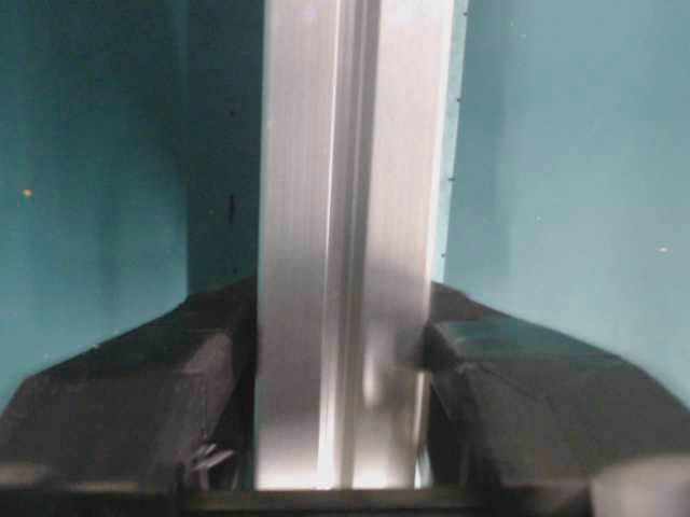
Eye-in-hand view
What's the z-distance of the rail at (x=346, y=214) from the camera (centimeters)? That's 11.6 centimeters.
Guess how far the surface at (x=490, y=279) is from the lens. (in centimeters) About 18.5 centimeters from the camera.
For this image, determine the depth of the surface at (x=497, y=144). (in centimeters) Its depth is about 17.5 centimeters.
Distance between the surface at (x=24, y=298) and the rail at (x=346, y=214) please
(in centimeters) Around 10.9 centimeters.
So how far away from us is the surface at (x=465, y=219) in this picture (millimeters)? Somewhere near 179 millimeters.
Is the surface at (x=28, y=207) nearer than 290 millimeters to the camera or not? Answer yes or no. yes
